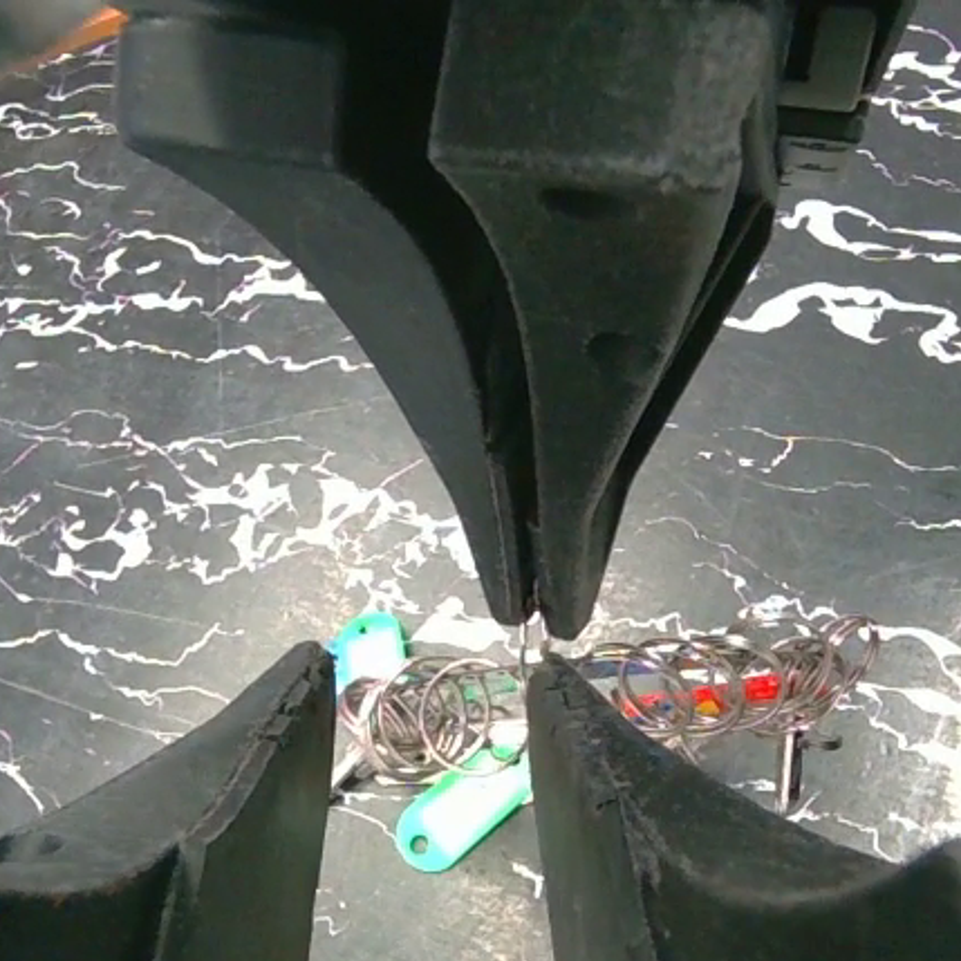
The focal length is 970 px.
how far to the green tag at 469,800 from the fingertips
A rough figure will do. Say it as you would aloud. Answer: six inches
